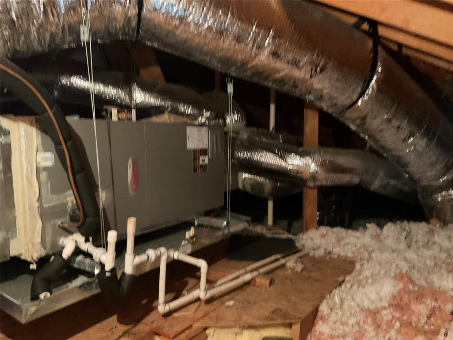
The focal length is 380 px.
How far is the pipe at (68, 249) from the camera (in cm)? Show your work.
Edges: (66, 236), (66, 260)
Physical size ≈ 8.5 cm
Size in the image = 260 − 236 = 24 px
Depth = focal length × physical size ÷ size in the image = 380 × 8.5 ÷ 24 = 134.6 cm
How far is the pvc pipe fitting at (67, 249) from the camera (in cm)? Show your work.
Edges: (66, 236), (66, 260)
Physical size ≈ 8.6 cm
Size in the image = 260 − 236 = 24 px
Depth = focal length × physical size ÷ size in the image = 380 × 8.6 ÷ 24 = 136.2 cm
